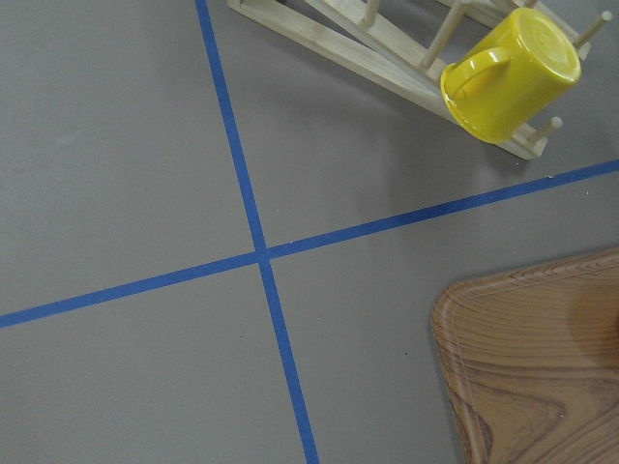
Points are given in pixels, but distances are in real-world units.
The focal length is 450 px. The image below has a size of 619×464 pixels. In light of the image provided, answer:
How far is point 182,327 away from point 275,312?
0.078m

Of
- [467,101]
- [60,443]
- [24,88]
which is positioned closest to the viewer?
[467,101]

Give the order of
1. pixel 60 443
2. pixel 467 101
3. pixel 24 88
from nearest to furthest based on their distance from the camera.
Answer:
pixel 467 101
pixel 60 443
pixel 24 88

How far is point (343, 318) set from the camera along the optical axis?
37.8cm

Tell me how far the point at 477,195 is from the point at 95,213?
1.089 ft

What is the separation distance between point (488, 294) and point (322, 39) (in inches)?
10.27

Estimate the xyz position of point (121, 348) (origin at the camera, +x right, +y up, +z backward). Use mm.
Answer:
(-155, -95, -370)

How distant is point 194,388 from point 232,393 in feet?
0.102

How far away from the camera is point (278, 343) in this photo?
1.227 ft

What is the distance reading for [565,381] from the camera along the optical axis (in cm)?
36.1

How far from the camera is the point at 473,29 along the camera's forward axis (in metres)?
0.418

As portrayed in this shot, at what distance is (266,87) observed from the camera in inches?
15.90

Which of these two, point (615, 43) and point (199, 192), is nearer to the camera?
point (199, 192)

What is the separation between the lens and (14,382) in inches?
14.37

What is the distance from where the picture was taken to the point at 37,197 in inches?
15.16

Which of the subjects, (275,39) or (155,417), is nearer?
(155,417)

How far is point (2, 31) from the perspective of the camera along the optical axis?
0.405 metres

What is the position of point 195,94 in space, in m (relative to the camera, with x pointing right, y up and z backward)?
(-0.102, 0.125, -0.401)

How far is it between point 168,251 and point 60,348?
0.385 feet

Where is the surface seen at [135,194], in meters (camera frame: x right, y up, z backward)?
(-0.150, 0.034, -0.387)

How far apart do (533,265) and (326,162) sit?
0.199 meters

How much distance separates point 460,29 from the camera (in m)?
0.417

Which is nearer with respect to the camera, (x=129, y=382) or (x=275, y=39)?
(x=129, y=382)
